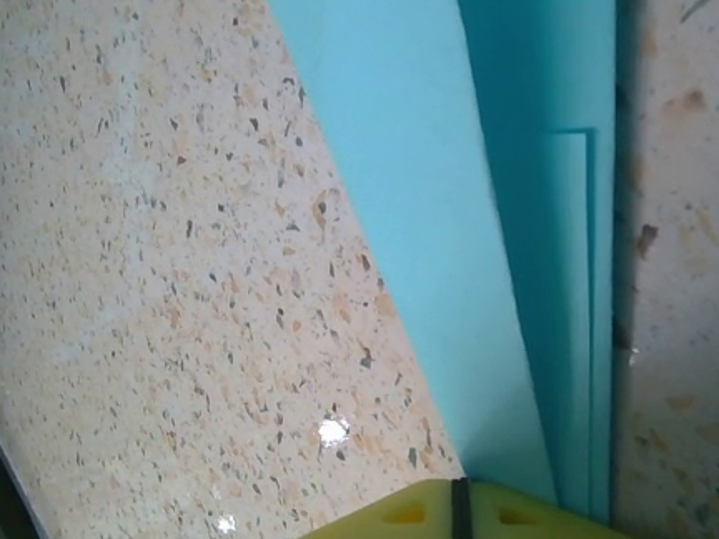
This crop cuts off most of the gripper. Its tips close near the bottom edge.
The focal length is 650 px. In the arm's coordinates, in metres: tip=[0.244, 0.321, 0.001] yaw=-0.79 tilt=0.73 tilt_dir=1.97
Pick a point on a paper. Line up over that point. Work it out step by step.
Paper: pixel (443, 2)
Spot straight below the gripper: (477, 511)
Gap right in the image ≈ -0.002 m
Gap up in the image ≈ 0.069 m
Image right, in the arm's axes = (cos(yaw), sin(yaw)) = (cos(-0.79), sin(-0.79)) = (0.704, -0.710)
Image up, in the arm's axes = (-sin(yaw), cos(yaw)) = (0.710, 0.704)
Move = gap right × image right + gap up × image up = -0.002 × (0.704, -0.710) + 0.069 × (0.710, 0.704) = (0.048, 0.050) m
Target = tip + move = (0.244, 0.321) + (0.048, 0.050) = (0.292, 0.371) m
Distance to move = √(0.048² + 0.050²) = 0.069 m
Lined up before moving (within 0.02 m)? 0.069 ≥ 0.02, so no
